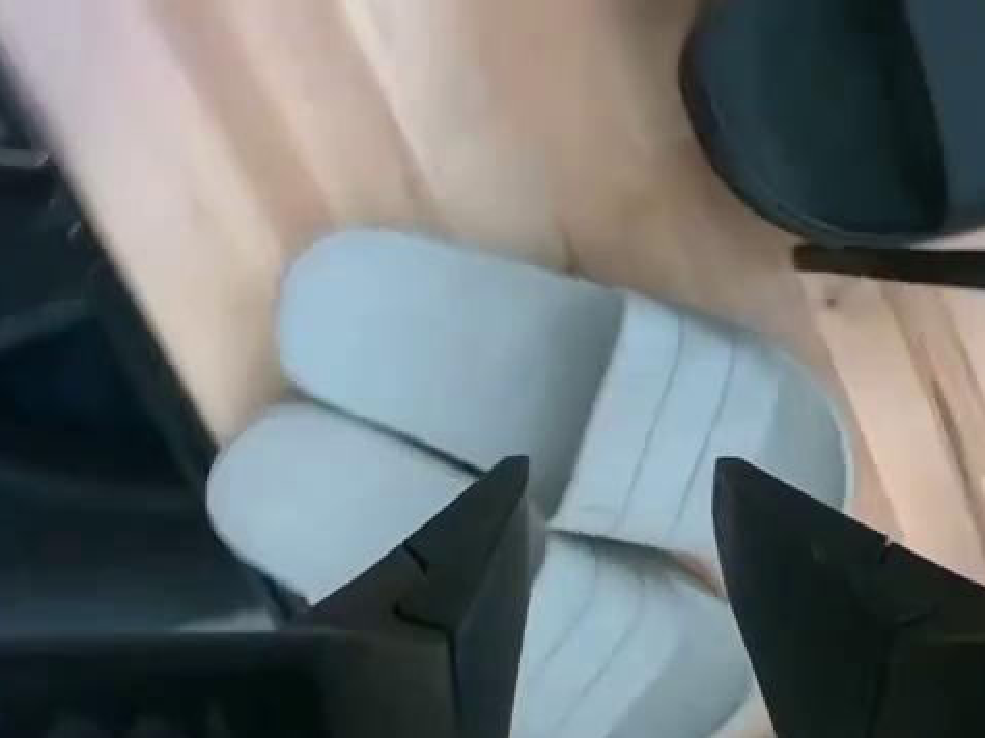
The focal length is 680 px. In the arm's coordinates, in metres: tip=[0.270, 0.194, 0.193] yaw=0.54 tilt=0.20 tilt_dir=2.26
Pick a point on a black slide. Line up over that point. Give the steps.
Black slide: pixel (903, 117)
Where the gripper would land: (616, 360)
Gap right in the image ≈ 0.089 m
Gap up in the image ≈ 0.081 m
Image right, in the arm's axes = (cos(yaw), sin(yaw)) = (cos(0.54), sin(0.54)) = (0.858, 0.514)
Image up, in the arm's axes = (-sin(yaw), cos(yaw)) = (-0.514, 0.858)
Move = gap right · image right + gap up · image up = 0.089 · (0.858, 0.514) + 0.081 · (-0.514, 0.858) = (0.035, 0.115) m
Goal = tip + move = (0.270, 0.194) + (0.035, 0.115) = (0.305, 0.309) m
Length of the move = √(0.035² + 0.115²) = 0.120 m
Lined up before moving (within 0.02 m)? 0.120 ≥ 0.02, so no
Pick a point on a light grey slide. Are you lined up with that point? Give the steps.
Light grey slide: pixel (502, 359)
Where the gripper would land: (616, 360)
Gap right in the image ≈ -0.045 m
Gap up in the image ≈ -0.005 m
Image right, in the arm's axes = (cos(yaw), sin(yaw)) = (cos(0.54), sin(0.54)) = (0.858, 0.514)
Image up, in the arm's axes = (-sin(yaw), cos(yaw)) = (-0.514, 0.858)
Move = gap right · image right + gap up · image up = -0.045 · (0.858, 0.514) + (-0.005) · (-0.514, 0.858) = (-0.036, -0.027) m
Goal = tip + move = (0.270, 0.194) + (-0.036, -0.027) = (0.234, 0.167) m
Length of the move = √((-0.036)² + (-0.027)²) = 0.045 m
Lined up (within 0.02 m)? 0.045 ≥ 0.02, so no
